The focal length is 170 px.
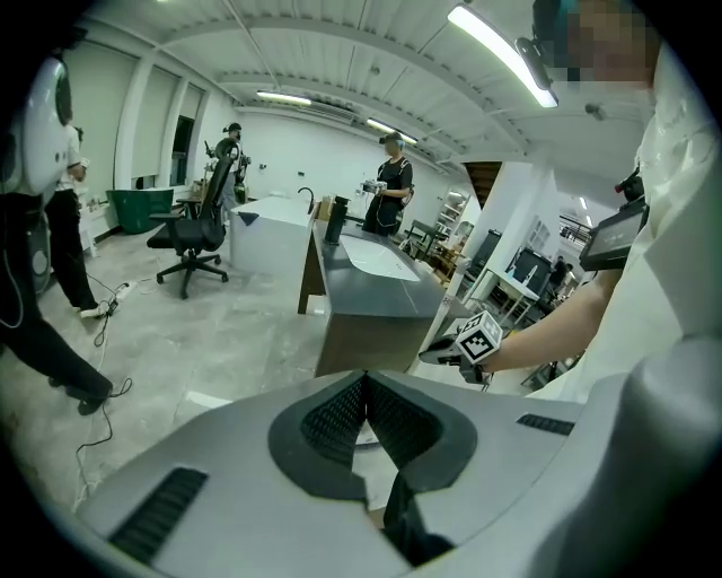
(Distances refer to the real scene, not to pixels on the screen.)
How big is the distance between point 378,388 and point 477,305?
2.812 meters

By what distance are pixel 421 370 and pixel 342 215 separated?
1.205 meters

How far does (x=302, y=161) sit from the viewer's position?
372.1cm

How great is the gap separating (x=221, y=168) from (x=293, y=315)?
1.178 meters

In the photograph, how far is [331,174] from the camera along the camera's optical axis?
4.023 metres

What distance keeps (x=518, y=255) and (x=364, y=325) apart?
2974 mm

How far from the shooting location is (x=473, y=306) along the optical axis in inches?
93.64

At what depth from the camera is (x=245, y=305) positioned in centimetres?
114.7

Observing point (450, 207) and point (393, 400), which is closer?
point (393, 400)

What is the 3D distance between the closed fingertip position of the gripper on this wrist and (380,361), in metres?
0.535

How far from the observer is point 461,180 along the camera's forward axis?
4201mm

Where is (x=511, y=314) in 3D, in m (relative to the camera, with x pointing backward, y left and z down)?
(-1.909, -2.067, 0.380)

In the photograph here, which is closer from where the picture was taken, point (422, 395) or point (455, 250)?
point (422, 395)

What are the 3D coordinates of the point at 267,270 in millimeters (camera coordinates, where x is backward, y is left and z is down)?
(-1526, 914, -162)

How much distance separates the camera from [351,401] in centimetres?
8.6

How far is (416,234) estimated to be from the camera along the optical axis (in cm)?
387.8

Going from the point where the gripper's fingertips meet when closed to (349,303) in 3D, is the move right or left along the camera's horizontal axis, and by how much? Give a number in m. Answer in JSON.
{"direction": "left", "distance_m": 0.036}

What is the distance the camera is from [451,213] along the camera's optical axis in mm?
4365

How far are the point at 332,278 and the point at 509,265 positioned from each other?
2.926 m

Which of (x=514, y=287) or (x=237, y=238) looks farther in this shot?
(x=514, y=287)

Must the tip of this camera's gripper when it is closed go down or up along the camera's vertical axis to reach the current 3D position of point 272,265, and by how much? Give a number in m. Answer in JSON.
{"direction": "up", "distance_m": 0.256}

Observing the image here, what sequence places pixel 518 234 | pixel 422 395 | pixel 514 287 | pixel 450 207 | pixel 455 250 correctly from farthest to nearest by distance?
pixel 450 207 → pixel 455 250 → pixel 518 234 → pixel 514 287 → pixel 422 395

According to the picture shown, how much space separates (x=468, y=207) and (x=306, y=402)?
5312mm

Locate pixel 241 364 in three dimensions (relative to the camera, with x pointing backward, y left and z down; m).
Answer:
(-0.794, 0.675, 0.433)

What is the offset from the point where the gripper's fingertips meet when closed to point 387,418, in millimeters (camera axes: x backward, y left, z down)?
(28, -6, 20)

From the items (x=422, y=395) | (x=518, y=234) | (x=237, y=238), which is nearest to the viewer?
(x=422, y=395)

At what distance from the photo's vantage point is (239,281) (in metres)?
1.331
